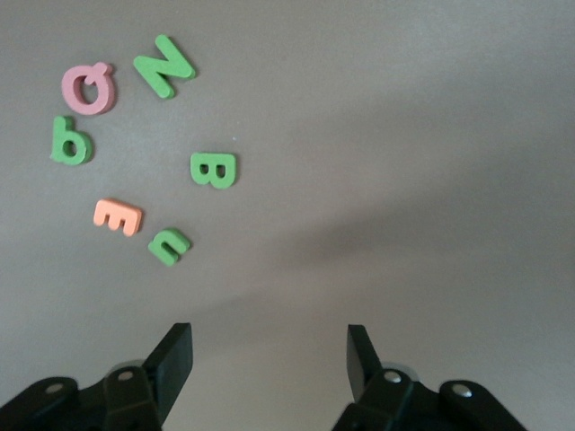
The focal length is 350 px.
The width of the pink letter near (96, 74) is 3.5 cm.
The segment joining the small green foam letter near (153, 69) and the pink letter near (96, 74) has a length of 3.9 cm.
